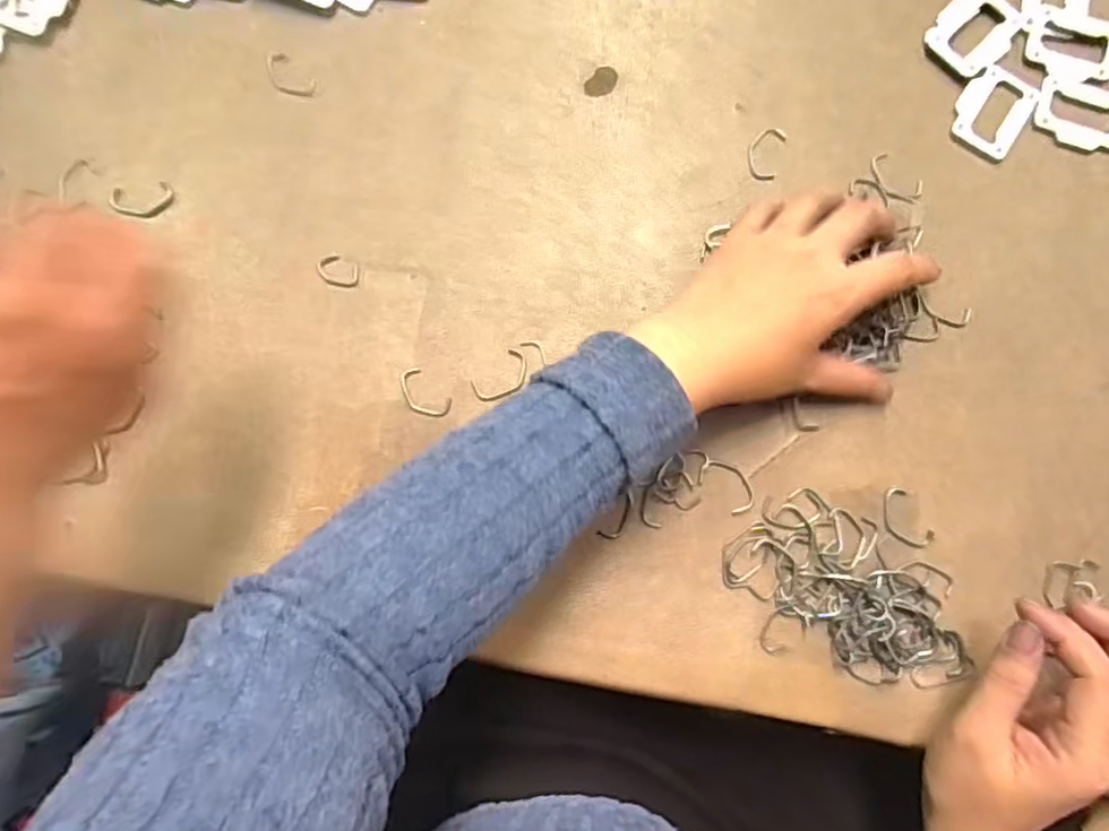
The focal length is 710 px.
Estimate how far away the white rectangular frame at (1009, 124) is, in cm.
39.5
